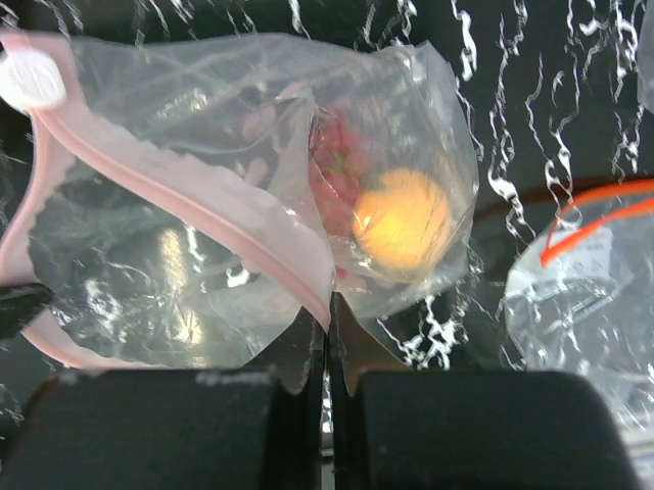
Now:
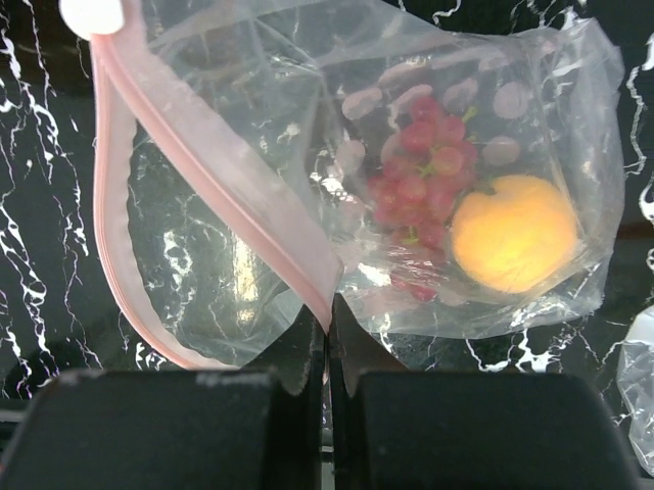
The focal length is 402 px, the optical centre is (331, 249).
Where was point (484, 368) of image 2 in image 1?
[403, 346]
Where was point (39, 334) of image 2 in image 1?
out of view
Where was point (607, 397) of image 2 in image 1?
[507, 348]
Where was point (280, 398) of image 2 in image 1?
on the gripper
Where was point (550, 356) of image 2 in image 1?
[454, 324]
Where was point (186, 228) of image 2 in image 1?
[107, 273]
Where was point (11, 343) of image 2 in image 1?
out of view
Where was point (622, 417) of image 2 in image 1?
[523, 362]
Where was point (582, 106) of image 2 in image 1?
[428, 112]
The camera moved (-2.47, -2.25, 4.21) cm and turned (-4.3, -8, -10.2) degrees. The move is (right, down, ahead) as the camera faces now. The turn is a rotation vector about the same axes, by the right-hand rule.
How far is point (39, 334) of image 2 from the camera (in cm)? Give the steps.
Match in image 1: out of view, so can't triangulate
Depth ≈ 40.4 cm
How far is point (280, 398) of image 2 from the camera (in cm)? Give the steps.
Match in image 1: it moves with the camera, so can't triangulate
Depth ≈ 4.1 cm
